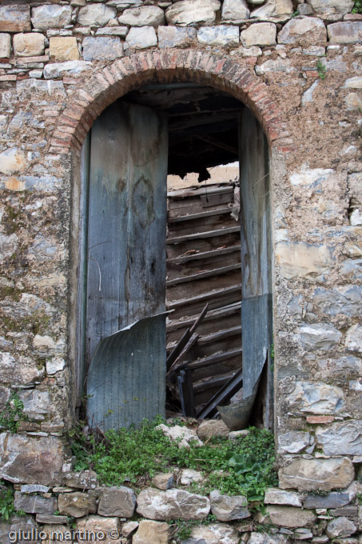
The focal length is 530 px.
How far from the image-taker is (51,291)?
4.03m

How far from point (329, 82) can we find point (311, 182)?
80cm

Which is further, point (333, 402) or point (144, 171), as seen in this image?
point (144, 171)

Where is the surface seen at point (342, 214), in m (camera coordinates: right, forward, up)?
(1.20, 3.93, 0.43)

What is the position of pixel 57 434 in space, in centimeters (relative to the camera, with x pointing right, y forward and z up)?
(-91, 389, -119)

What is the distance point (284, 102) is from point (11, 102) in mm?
2137

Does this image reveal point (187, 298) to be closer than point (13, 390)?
No

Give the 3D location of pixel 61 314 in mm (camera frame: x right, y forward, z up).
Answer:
(-901, 4016, -323)

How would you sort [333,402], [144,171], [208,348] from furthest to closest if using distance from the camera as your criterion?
[208,348] > [144,171] > [333,402]

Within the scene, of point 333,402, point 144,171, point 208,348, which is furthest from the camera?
point 208,348

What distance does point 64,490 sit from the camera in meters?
3.85

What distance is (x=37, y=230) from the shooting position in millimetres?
4094

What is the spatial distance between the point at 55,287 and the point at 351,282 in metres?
2.20

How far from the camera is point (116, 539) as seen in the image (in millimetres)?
3742

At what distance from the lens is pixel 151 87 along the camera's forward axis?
4914 mm

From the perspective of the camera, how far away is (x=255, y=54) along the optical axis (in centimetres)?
412

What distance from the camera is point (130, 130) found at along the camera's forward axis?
5.14 m

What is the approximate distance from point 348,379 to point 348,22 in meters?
2.71

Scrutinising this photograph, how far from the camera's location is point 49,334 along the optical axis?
4.00m

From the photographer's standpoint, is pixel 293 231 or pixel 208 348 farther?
pixel 208 348

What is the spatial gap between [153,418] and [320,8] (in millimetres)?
3658

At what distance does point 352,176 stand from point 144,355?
231cm

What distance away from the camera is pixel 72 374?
160 inches
